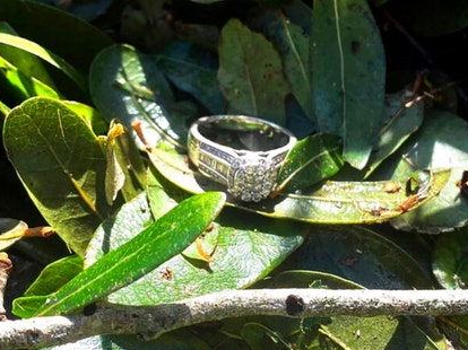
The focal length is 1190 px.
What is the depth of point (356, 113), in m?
0.242
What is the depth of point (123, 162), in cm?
23.2
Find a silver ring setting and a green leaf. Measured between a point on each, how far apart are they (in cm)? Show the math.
Silver ring setting: at (240, 152), depth ≈ 23.8 cm
Green leaf: at (315, 198), depth ≈ 23.1 cm
Gap in the image plane ≈ 1.7 cm
Depth gap = 23.8 - 23.1 = 0.7 cm
Straight-line distance = sqrt(gap in the image plane^2 + depth gap^2) = sqrt(1.7^2 + 0.7^2) = 1.8 cm
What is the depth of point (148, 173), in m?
0.235
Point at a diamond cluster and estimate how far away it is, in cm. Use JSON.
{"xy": [252, 177], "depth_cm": 22.8}
